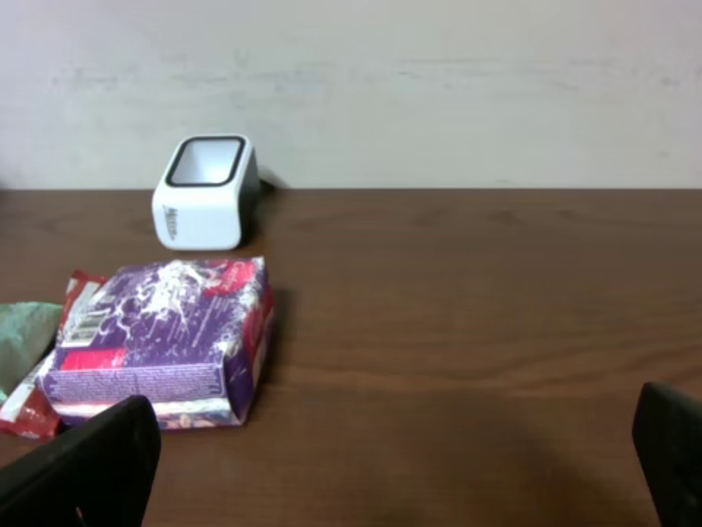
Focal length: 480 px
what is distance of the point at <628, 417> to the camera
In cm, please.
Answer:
28.0 centimetres
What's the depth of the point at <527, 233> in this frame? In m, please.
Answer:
0.485 metres
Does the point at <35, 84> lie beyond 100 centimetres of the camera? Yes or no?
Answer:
no
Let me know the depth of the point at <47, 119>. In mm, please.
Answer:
622 millimetres
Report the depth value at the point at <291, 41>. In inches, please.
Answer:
21.0 inches
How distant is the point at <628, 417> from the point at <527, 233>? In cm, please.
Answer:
24.2 centimetres
